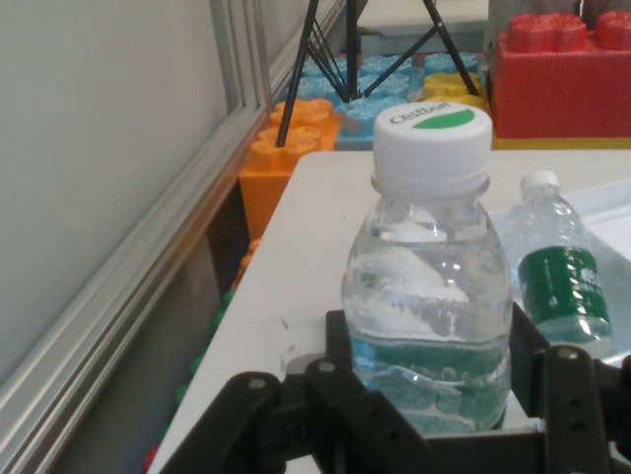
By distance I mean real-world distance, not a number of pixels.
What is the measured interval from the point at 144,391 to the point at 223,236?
15.87 inches

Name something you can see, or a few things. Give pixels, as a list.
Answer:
- held bottle (429,286)

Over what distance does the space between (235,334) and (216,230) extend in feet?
2.11

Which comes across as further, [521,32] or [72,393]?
[521,32]

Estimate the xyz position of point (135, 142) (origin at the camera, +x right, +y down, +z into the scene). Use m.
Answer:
(-0.250, -0.129, 0.829)

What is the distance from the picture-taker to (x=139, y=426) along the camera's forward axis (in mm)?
863

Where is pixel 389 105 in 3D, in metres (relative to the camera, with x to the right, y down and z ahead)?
(0.142, -0.253, 1.159)

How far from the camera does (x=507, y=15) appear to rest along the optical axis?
43.53 inches

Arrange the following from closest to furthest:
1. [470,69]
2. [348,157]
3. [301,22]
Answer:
[348,157] → [470,69] → [301,22]

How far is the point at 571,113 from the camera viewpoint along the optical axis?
40.74 inches

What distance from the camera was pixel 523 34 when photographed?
99.9 cm

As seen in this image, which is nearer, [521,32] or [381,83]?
[521,32]

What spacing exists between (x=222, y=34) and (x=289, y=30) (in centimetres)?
53.6

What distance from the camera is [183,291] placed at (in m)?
1.02

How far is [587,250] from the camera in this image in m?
0.48

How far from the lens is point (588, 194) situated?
0.56 metres

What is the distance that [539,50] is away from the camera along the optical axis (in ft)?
3.29

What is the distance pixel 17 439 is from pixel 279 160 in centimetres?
62.5
